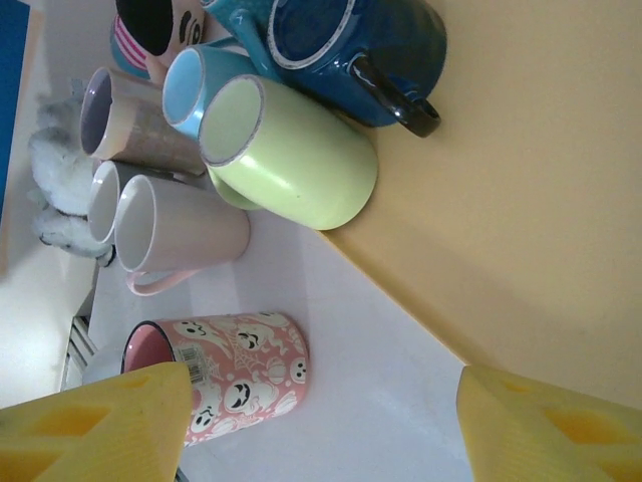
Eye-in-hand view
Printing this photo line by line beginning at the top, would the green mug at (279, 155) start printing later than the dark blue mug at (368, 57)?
yes
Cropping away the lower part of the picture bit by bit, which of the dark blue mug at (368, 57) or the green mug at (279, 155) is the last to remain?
the dark blue mug
